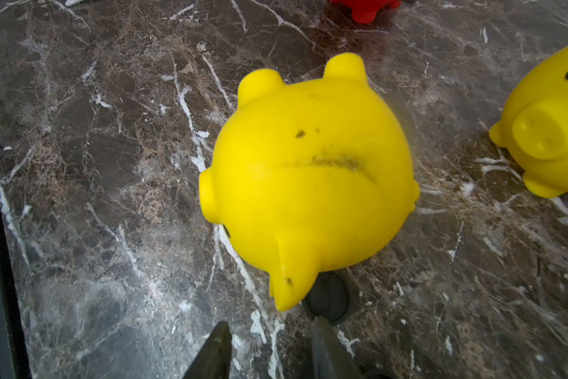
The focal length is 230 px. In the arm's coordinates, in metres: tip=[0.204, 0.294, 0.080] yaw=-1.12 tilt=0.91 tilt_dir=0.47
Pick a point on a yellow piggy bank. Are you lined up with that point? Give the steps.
Yellow piggy bank: pixel (309, 187)
Going straight down, the gripper lands at: (273, 328)
Offset right in the image ≈ 0.014 m
Offset up in the image ≈ 0.044 m
Image right, in the arm's axes = (cos(yaw), sin(yaw)) = (cos(-1.12), sin(-1.12)) = (0.436, -0.900)
Image up, in the arm's axes = (-sin(yaw), cos(yaw)) = (0.900, 0.436)
Move = offset right × image right + offset up × image up = 0.014 × (0.436, -0.900) + 0.044 × (0.900, 0.436) = (0.046, 0.007) m
Goal = tip + move = (0.204, 0.294) + (0.046, 0.007) = (0.250, 0.301) m
Length of the move = √(0.046² + 0.007²) = 0.047 m
Lined up (within 0.02 m)? 0.047 ≥ 0.02, so no
